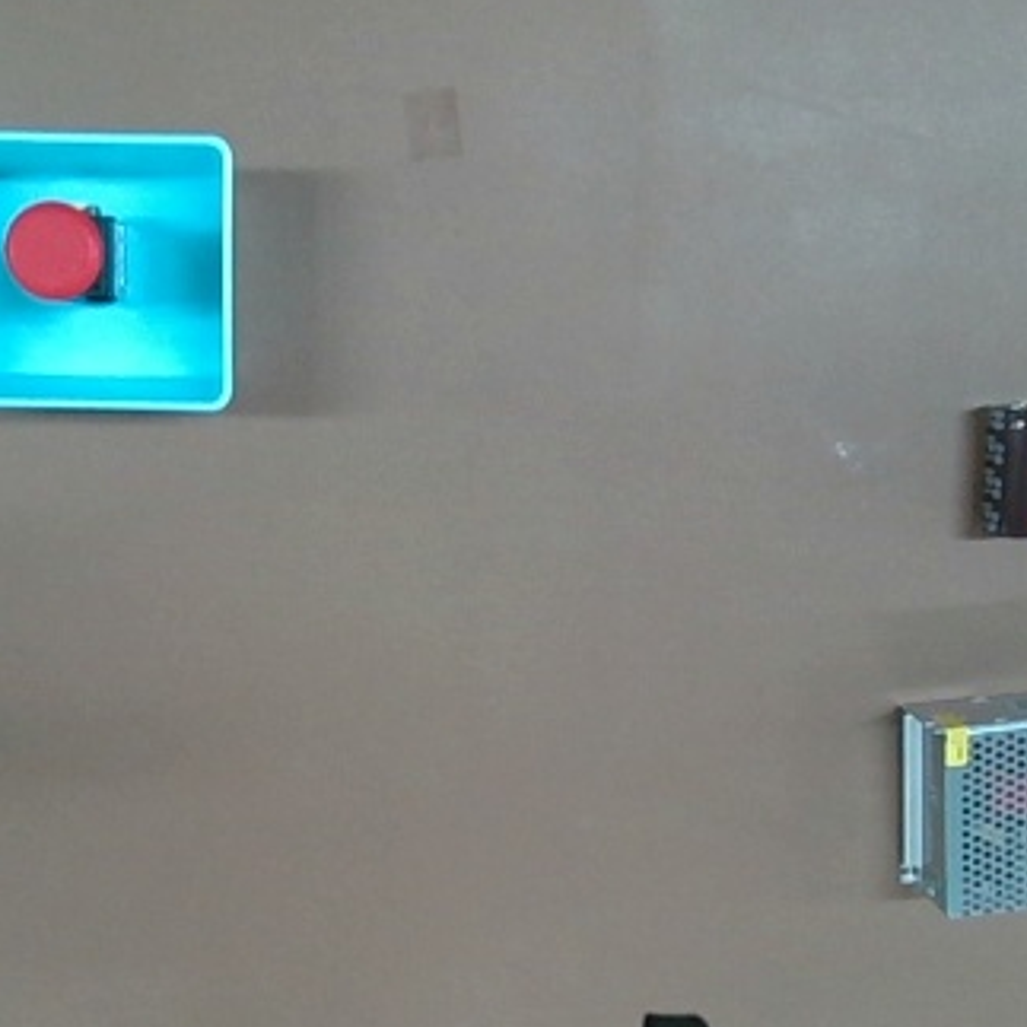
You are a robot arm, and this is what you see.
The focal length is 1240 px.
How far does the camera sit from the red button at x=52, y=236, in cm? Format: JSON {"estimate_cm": 48}
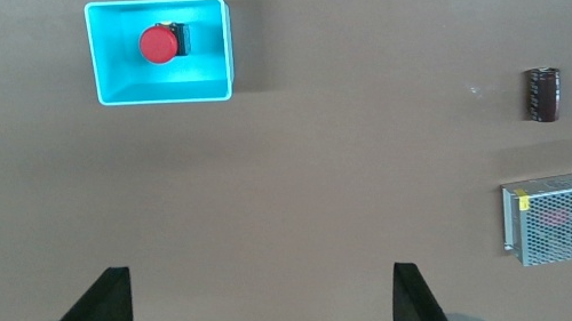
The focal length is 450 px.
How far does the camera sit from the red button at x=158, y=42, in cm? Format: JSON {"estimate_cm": 45}
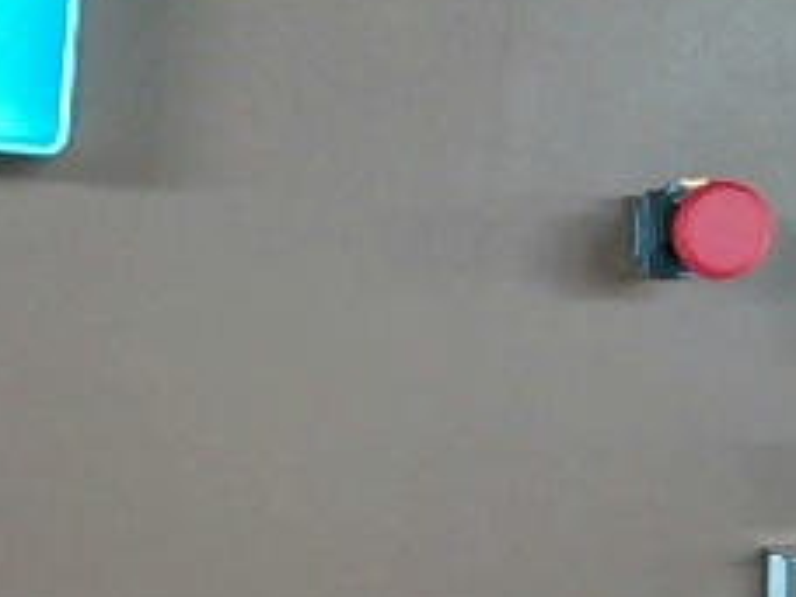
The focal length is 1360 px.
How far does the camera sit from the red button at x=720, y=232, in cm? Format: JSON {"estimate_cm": 53}
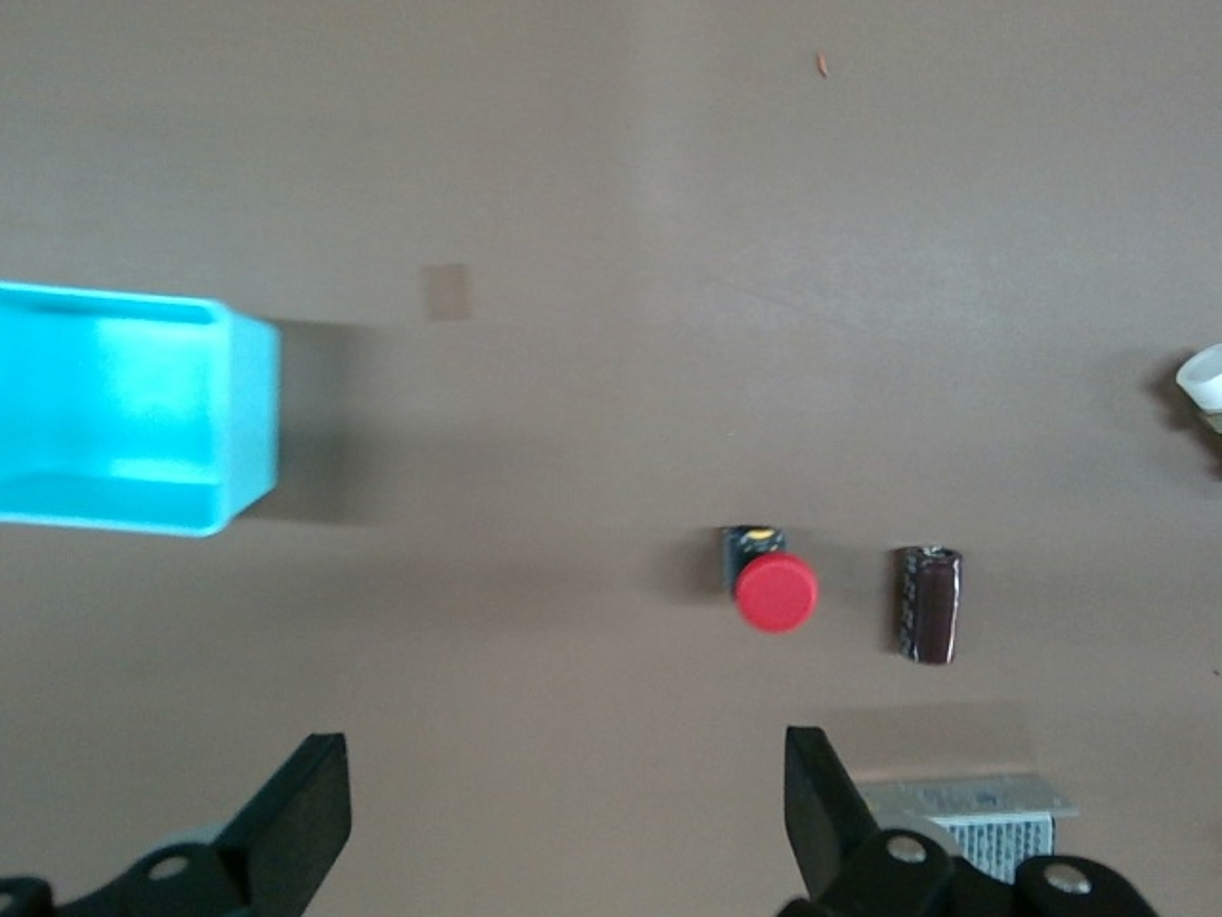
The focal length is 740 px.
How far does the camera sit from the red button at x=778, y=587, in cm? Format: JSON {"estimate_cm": 35}
